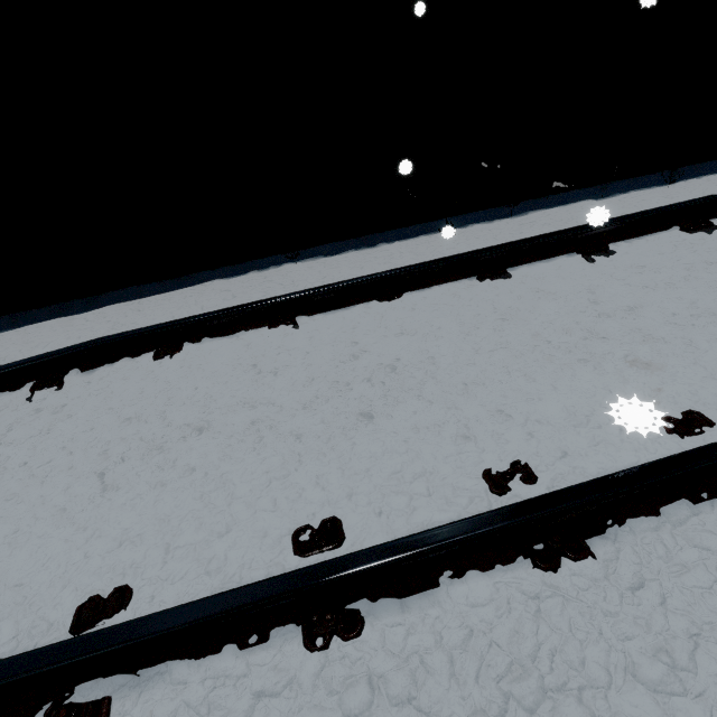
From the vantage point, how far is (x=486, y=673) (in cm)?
111

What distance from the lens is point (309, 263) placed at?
3.90 metres

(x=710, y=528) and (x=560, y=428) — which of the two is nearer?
(x=710, y=528)

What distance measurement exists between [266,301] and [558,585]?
2.44 metres

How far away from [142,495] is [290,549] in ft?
2.83

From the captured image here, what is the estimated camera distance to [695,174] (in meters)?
4.55

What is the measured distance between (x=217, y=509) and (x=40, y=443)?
1389 millimetres

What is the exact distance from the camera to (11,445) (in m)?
2.18

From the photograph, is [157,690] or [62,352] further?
[62,352]

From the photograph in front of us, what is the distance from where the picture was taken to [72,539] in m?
1.62

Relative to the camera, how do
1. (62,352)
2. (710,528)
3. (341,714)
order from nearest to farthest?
(341,714) < (710,528) < (62,352)

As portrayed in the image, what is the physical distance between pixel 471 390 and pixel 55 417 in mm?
2655

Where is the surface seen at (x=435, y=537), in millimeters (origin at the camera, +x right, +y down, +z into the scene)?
(267, 621, 1246)

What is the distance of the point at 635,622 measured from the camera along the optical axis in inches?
45.4

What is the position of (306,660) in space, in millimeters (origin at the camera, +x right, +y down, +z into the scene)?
(-170, 987, 1172)

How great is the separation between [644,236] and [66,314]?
19.7 ft

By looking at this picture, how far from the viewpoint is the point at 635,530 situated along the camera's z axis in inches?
52.6

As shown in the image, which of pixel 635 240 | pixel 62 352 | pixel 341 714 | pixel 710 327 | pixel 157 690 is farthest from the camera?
pixel 635 240

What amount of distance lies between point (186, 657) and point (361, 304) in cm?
233

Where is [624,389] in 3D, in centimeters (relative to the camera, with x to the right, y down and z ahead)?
(139, 16, 188)

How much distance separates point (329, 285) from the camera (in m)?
2.87

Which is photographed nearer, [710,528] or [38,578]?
[710,528]

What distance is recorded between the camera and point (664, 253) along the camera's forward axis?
2.92m
